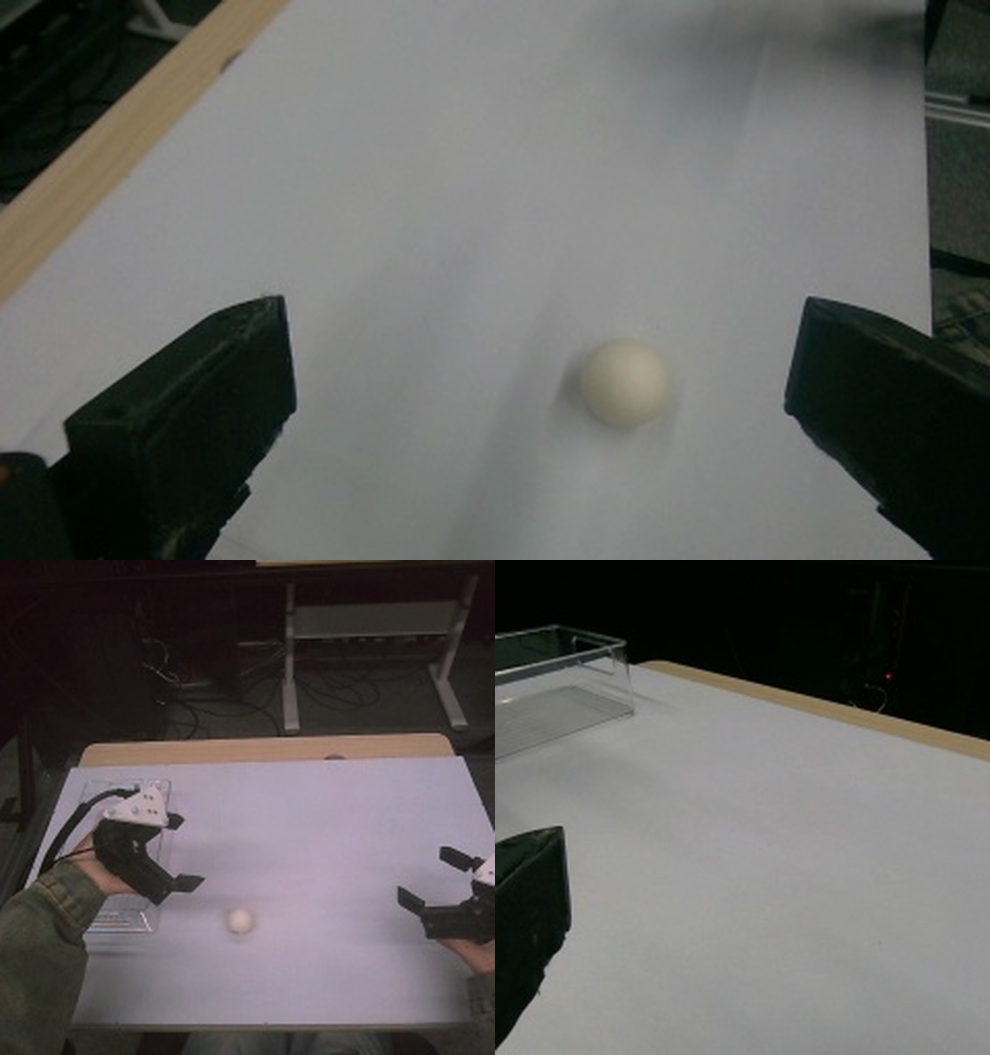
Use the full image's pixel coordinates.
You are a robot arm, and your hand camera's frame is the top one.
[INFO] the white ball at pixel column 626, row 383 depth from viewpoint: 22.3 centimeters
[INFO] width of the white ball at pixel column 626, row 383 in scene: 3.8 centimeters
